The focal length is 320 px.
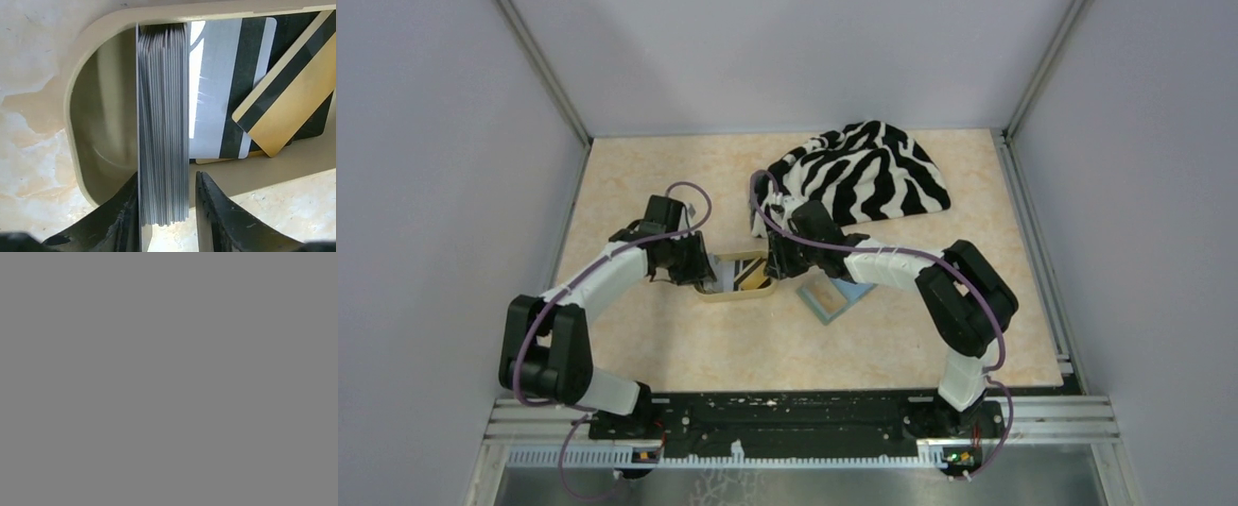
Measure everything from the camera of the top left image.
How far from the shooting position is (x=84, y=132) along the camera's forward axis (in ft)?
0.548

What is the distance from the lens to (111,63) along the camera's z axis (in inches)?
6.37

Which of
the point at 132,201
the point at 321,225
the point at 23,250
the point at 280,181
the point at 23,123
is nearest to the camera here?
the point at 23,250

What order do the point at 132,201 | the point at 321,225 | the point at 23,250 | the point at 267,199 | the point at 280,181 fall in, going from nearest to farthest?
the point at 23,250 < the point at 132,201 < the point at 280,181 < the point at 267,199 < the point at 321,225

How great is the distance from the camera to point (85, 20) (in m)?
0.154

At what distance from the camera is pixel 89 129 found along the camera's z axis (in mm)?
170

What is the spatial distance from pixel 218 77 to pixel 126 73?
4.8 cm

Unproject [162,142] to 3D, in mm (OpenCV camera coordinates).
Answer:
(-2, 7, 134)

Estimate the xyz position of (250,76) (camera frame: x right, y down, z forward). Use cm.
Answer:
(4.6, -2.7, 17.8)

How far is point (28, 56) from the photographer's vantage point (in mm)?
152

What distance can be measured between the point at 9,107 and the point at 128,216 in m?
0.102

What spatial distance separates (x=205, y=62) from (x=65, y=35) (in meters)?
0.070

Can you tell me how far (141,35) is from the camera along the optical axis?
12.6 cm

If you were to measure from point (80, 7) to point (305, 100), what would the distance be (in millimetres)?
141

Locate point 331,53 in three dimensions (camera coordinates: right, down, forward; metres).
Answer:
(0.098, -0.043, 0.190)

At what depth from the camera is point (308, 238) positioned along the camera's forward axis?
0.306m

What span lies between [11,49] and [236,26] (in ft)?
0.355

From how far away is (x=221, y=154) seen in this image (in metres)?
0.199

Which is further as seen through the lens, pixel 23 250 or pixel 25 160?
pixel 25 160

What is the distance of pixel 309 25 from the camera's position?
0.176m

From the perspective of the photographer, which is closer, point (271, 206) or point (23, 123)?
point (23, 123)

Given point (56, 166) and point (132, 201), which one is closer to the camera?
point (132, 201)
